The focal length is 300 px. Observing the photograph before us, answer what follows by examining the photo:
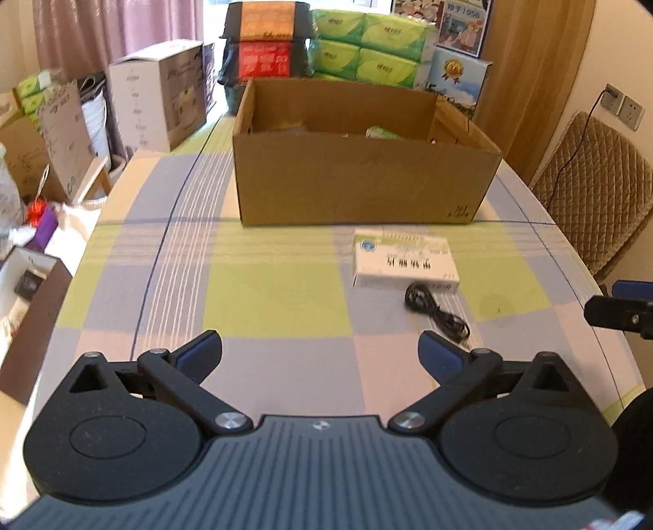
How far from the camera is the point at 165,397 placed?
0.236ft

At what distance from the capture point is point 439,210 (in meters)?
0.398

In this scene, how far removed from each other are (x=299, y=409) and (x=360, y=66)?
2.046 ft

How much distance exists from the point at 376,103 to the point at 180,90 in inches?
13.62

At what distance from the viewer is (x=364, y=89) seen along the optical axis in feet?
1.471

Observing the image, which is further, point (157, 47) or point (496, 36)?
point (496, 36)

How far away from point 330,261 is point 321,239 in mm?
37

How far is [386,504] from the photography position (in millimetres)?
38

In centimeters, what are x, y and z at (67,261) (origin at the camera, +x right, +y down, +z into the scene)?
(-69.9, 0.5, 62.6)

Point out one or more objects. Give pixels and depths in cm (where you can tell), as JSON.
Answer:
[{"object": "open cardboard box", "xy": [363, 184], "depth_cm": 34.7}, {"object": "counter", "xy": [265, 302], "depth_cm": 30.9}, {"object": "white medicine carton", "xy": [404, 261], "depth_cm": 33.3}, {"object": "grey-white box", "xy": [163, 102], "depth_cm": 41.1}, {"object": "coiled black cable", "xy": [439, 312]}, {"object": "quilted chair", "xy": [596, 192]}]

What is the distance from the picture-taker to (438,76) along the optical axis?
22.23 inches

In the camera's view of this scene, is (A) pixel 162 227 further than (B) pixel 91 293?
Yes

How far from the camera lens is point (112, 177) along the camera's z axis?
4.041 feet

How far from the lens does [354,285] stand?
1.091ft

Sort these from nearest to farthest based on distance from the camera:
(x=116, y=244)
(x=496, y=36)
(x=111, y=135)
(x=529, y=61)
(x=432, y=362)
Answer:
1. (x=432, y=362)
2. (x=116, y=244)
3. (x=496, y=36)
4. (x=529, y=61)
5. (x=111, y=135)

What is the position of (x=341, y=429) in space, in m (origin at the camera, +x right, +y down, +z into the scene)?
(0.004, 0.037, 0.058)

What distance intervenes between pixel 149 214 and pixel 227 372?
261 mm

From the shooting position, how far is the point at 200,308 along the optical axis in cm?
29.4
